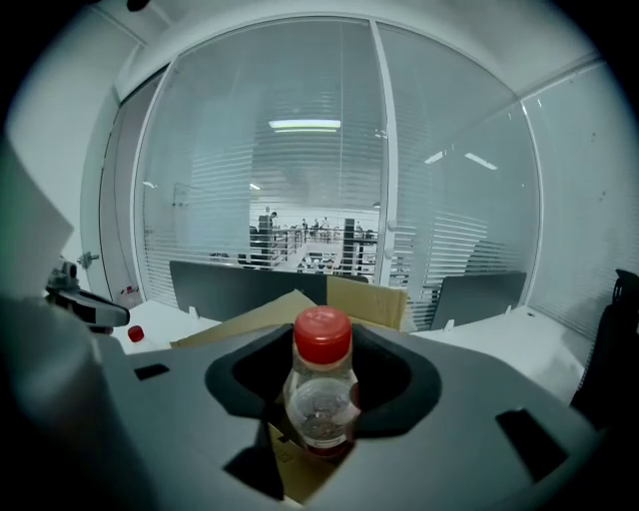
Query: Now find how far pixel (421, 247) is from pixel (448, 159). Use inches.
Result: 14.9
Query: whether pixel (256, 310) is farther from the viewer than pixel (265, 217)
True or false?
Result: false
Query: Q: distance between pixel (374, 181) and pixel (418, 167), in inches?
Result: 7.2
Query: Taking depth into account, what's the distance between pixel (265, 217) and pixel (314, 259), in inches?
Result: 9.4
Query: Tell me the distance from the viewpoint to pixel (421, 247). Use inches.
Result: 19.5
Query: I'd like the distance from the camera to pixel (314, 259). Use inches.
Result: 21.5
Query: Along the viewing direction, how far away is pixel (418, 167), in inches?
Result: 17.6
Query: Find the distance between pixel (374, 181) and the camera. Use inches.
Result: 18.6
